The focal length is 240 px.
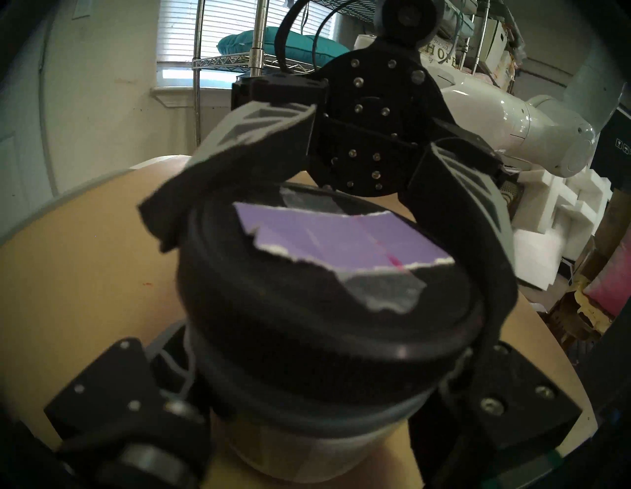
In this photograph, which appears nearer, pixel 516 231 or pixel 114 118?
pixel 114 118

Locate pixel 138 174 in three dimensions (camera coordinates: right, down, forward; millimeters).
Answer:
(-234, -91, 290)

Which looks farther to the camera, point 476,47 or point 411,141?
point 476,47

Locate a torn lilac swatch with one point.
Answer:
(327, 235)

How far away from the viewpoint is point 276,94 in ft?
0.320

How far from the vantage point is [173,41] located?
0.728 m

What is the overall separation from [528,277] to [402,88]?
2.290 m

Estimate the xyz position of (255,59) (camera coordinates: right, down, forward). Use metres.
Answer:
(-0.128, -0.403, 0.475)

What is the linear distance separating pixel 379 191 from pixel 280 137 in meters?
0.079

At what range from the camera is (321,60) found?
642 millimetres

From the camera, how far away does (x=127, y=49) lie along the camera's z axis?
595mm

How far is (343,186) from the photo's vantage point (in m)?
0.145

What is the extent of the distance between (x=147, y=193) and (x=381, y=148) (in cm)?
25.7

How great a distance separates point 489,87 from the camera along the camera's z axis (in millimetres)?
189

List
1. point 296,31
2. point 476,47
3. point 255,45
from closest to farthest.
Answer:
point 255,45 → point 296,31 → point 476,47

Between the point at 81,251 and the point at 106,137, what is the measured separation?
2.805ft

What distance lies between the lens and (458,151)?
0.313 feet

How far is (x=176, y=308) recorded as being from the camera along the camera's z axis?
0.430ft
